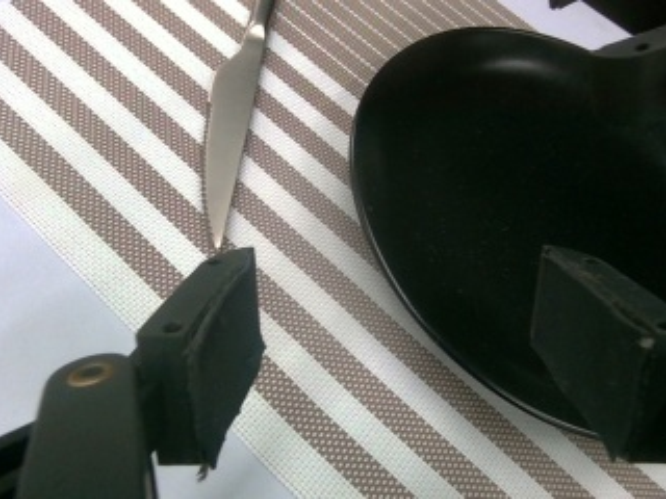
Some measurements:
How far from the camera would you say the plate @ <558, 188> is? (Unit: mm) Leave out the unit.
223
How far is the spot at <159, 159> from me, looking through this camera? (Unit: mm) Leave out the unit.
193
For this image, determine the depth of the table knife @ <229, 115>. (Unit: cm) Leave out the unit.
20.6
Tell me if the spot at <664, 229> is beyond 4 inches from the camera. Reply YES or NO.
YES.
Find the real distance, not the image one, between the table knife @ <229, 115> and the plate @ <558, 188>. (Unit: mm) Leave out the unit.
164
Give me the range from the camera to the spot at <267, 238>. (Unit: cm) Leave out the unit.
18.6
